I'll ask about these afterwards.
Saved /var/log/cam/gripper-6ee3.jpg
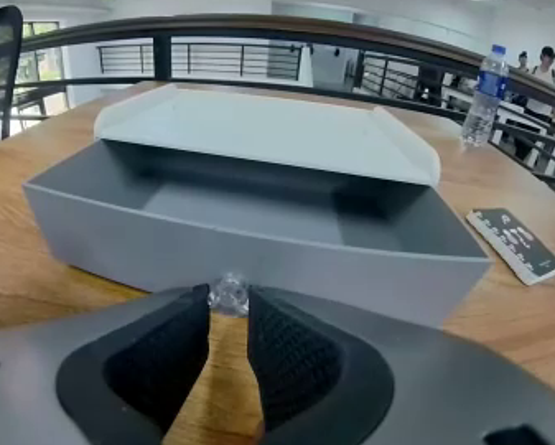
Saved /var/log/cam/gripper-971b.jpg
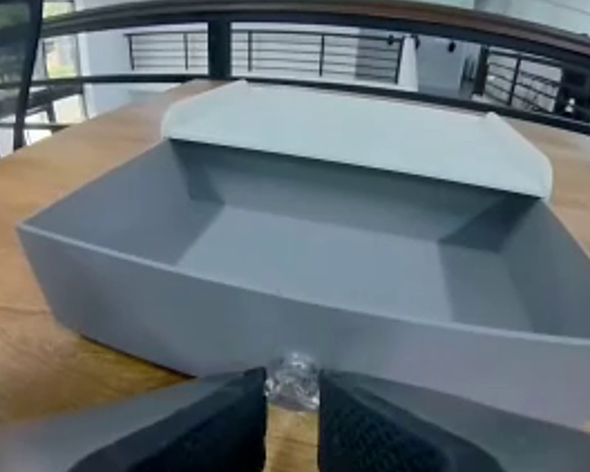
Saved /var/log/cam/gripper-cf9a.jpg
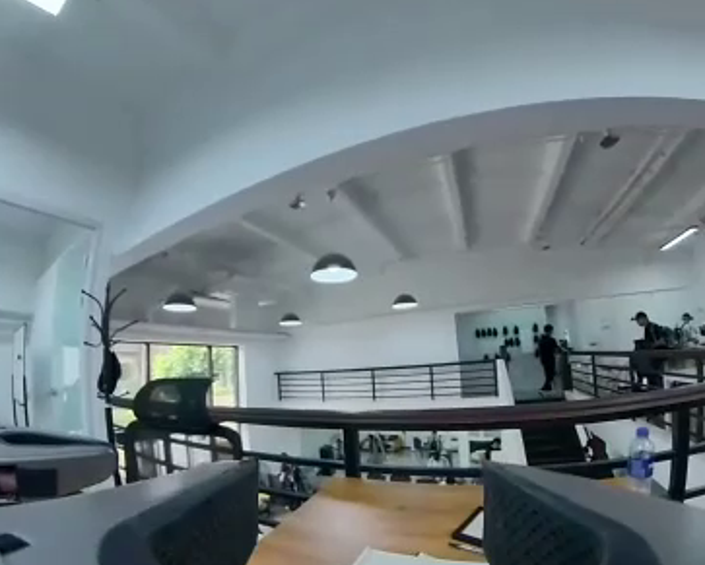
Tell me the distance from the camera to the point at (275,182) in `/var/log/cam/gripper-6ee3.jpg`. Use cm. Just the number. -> 22.3
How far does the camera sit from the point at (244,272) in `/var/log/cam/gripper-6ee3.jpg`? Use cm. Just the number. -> 12.2
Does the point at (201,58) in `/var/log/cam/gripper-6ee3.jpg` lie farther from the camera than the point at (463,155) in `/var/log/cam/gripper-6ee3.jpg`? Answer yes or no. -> yes
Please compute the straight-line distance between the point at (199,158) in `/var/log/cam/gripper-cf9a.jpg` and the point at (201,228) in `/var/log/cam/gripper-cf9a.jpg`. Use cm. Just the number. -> 50.3
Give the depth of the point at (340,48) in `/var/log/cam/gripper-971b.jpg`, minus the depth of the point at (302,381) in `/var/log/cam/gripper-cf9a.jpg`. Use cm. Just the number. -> -186.6
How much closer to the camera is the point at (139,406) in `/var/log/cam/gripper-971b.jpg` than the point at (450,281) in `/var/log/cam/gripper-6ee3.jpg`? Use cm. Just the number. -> 5.4
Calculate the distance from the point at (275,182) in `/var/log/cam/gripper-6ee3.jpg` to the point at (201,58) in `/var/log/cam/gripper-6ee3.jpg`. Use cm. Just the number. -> 654.5
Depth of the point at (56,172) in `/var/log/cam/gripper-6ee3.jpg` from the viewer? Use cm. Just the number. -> 11.3
